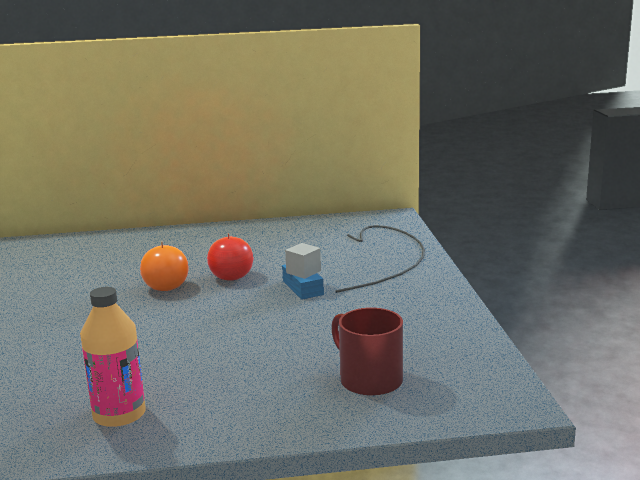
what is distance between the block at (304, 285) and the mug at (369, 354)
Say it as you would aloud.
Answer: One foot.
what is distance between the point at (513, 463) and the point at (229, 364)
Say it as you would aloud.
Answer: Three feet.
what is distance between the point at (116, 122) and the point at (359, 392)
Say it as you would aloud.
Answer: Three feet.
